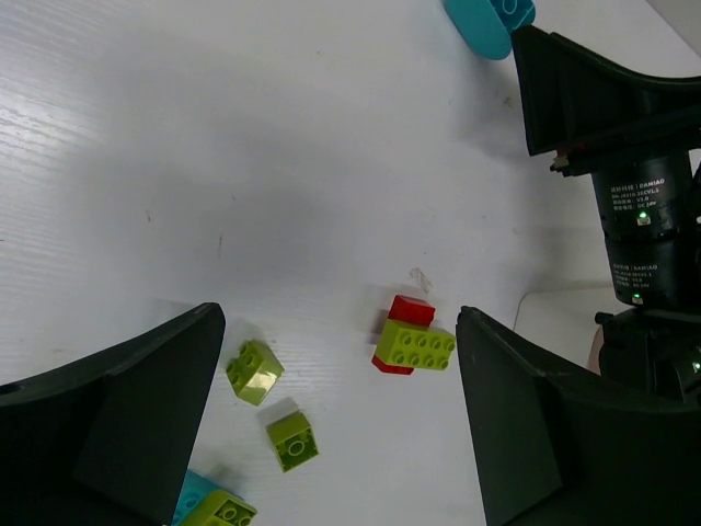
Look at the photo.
Input: Left or right: where is the small green brick at (256, 369) relative to the jaws?
Output: left
Input: Compute the depth of the red lego at (408, 309) in camera coordinates. [centimetres]
Output: approx. 35.2 cm
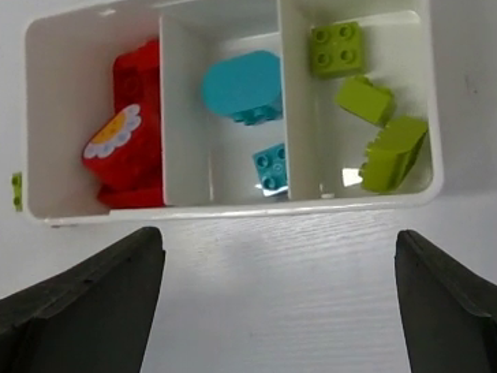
Input: Left or right: where is the yellow-green lego at (337, 43) relative to the jaws?
Output: right
Input: Compute the depth of the green brick at (392, 152) in camera coordinates. [centimetres]
Output: approx. 30.9 cm
